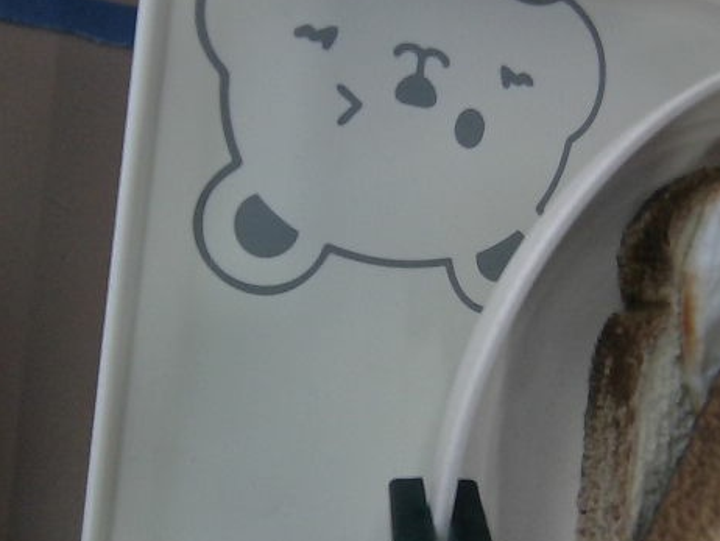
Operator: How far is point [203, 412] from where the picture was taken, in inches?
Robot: I'd say 7 in.
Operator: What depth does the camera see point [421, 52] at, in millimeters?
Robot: Roughly 190 mm.
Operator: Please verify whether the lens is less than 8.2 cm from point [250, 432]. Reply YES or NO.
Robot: NO
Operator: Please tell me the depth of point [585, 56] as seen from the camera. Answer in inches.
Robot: Approximately 8 in.
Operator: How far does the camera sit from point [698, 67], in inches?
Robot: About 9 in from the camera.
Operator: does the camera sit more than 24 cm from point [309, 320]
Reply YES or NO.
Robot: NO
